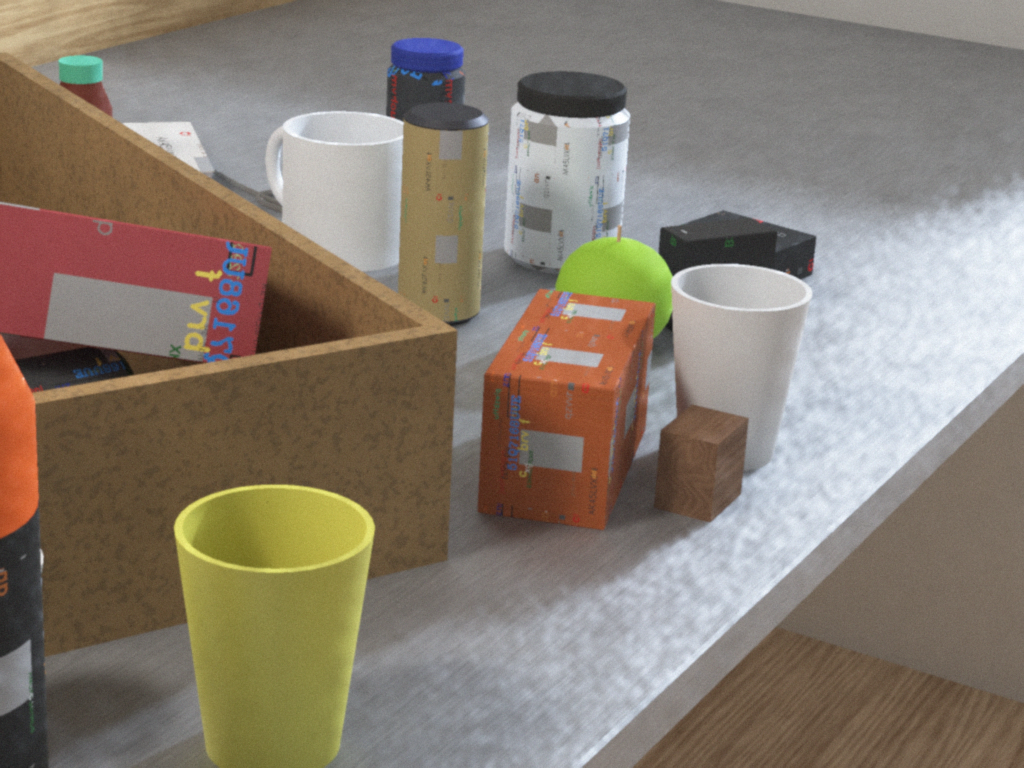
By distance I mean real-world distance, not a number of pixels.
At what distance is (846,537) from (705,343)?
12.6 cm

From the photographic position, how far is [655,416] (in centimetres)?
119.1

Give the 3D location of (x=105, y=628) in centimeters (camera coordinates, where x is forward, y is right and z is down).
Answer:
(91.4, -18.0, 10.8)

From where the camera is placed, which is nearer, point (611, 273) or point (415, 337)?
point (415, 337)

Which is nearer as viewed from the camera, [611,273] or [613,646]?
[613,646]

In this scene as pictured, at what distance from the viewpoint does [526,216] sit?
1.407m

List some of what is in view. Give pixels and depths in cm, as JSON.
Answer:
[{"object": "block", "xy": [701, 463], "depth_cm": 105.4}, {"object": "can", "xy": [443, 209], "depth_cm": 127.7}]

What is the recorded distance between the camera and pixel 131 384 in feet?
2.892

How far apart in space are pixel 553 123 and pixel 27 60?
69.8 cm

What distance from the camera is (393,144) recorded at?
4.531 feet

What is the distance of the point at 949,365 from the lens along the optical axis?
1292 mm

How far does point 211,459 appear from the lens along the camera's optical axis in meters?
0.913

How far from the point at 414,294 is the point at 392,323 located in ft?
1.025

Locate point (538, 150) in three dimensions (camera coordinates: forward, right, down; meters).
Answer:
(1.385, 0.018, -0.157)

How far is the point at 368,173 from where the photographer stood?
4.516ft

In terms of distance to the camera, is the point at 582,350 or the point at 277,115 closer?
the point at 582,350

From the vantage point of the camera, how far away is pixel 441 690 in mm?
893

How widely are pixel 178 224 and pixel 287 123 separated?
236 millimetres
